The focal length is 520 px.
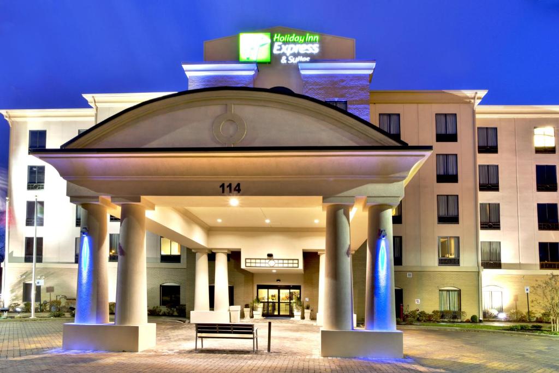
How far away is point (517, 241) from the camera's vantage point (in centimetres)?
3928

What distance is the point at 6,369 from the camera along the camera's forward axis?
1298 centimetres

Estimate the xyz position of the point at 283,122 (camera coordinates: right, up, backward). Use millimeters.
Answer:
(136, 2119, -17328)

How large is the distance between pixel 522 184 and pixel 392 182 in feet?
88.6

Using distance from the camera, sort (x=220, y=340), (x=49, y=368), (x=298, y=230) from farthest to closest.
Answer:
(x=298, y=230) > (x=220, y=340) > (x=49, y=368)

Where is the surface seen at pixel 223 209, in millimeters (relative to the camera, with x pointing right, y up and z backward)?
(-2573, -1079, -24016)

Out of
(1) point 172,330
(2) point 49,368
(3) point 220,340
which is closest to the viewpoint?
(2) point 49,368

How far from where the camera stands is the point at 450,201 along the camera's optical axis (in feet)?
127

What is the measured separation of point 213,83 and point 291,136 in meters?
17.3

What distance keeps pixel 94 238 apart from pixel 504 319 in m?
31.0

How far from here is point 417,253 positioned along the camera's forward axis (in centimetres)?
3822

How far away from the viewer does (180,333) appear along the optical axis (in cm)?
2420

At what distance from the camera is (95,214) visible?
18.0 metres

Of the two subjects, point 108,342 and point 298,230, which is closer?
point 108,342

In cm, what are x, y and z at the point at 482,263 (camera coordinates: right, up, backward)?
(1529, -579, -3928)

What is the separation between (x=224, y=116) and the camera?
17406mm

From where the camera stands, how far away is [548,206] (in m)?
39.5

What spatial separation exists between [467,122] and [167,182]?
91.1 feet

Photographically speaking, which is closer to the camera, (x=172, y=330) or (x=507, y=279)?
(x=172, y=330)

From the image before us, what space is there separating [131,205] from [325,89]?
18.4m

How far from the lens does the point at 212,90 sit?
17359 millimetres

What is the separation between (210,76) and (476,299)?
24.2 m

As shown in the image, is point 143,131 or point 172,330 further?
point 172,330
